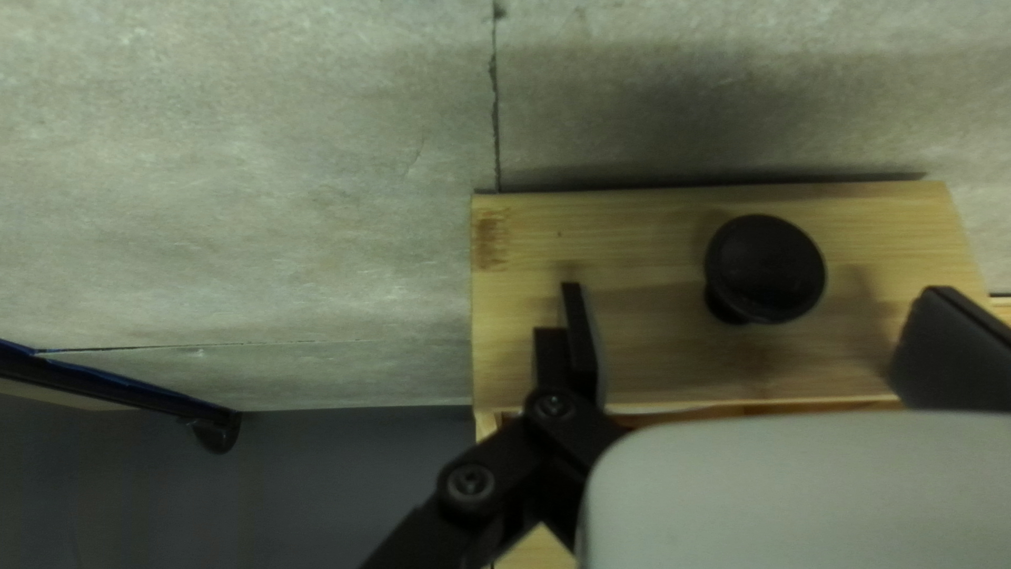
**Give your best guess for how wide the black knob is. I need it in m. Leave out the unit.**
0.033

